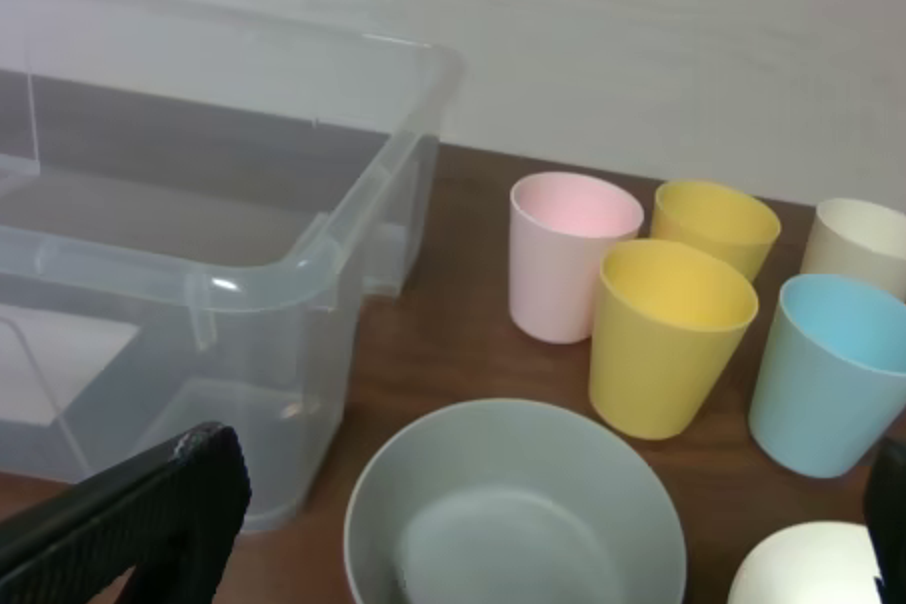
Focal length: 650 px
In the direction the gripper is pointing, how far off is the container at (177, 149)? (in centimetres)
35.4
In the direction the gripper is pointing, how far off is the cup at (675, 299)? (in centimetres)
22.9
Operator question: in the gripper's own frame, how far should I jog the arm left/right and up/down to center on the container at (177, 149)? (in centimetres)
25.4 left and 5.0 down
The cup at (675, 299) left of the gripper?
No.
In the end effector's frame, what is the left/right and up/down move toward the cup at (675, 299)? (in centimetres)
6.6 right and 9.6 down
